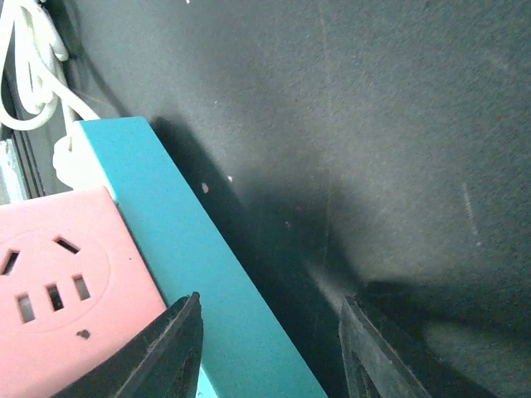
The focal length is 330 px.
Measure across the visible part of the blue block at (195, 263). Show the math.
Actual span ≈ 2.9 cm
Edge pixels: (159, 287), (226, 243)
Apparent span = √((226 − 159)² + (287 − 243)²) = 80 px
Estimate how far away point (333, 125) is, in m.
0.096
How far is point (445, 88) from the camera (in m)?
0.075
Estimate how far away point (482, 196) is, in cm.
7.3
